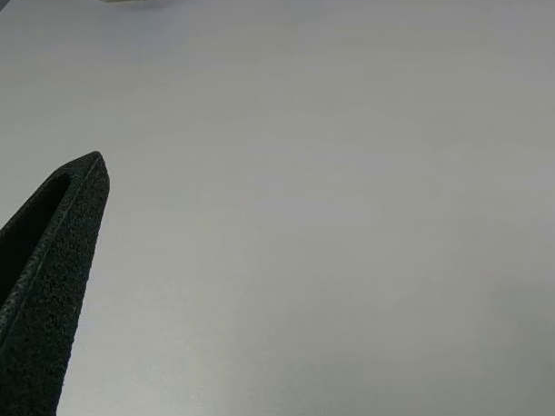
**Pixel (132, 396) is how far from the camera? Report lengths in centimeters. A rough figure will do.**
23 centimeters

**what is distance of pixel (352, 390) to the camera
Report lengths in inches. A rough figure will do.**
9 inches

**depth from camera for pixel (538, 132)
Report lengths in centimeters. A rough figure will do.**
33 centimeters

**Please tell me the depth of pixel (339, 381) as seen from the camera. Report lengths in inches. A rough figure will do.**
9 inches

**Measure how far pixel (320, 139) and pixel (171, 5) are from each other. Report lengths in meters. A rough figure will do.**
0.24 meters

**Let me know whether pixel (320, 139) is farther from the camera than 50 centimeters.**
no

